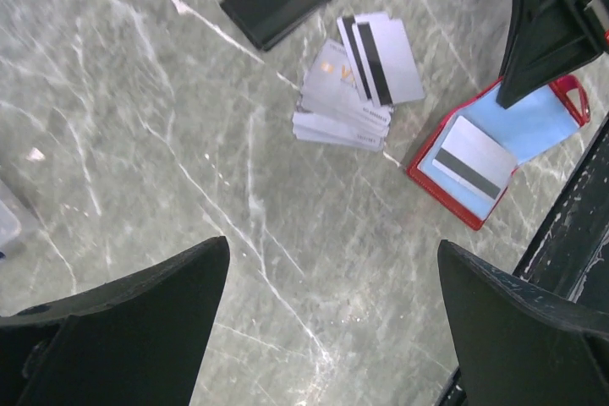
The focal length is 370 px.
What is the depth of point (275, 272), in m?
0.34
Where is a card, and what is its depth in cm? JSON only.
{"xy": [381, 37], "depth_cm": 35.7}
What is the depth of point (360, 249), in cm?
35.8
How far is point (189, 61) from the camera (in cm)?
32.7
